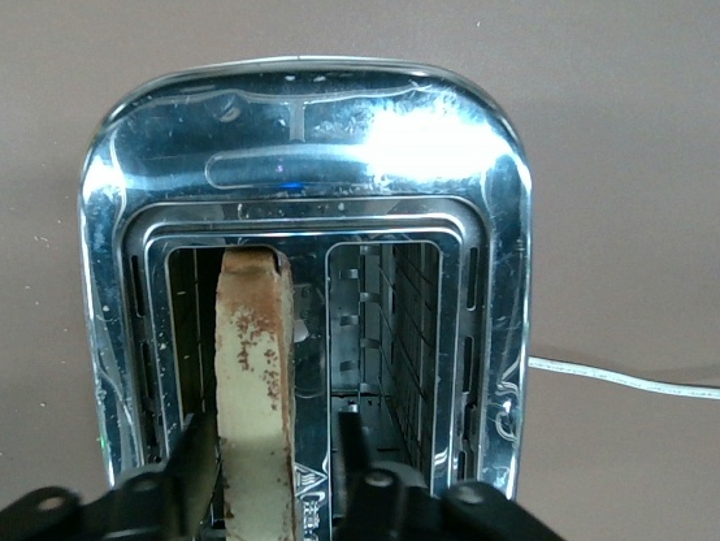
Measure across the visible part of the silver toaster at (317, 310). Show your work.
Actual size ≈ 14.8 cm
Opposite edges: (87, 310), (528, 310)
Apparent size = 528 - 87 = 441 px
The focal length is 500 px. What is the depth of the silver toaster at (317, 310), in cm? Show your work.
Distance from the camera = focal length · actual size / apparent size = 500 · 14.8 / 441 = 16.8 cm
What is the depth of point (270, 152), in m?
0.155
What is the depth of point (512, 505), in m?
0.105
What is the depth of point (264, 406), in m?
0.132
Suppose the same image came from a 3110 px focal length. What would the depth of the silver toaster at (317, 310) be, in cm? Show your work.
Distance from the camera = focal length · actual size / apparent size = 3110 · 14.8 / 441 = 104.4 cm
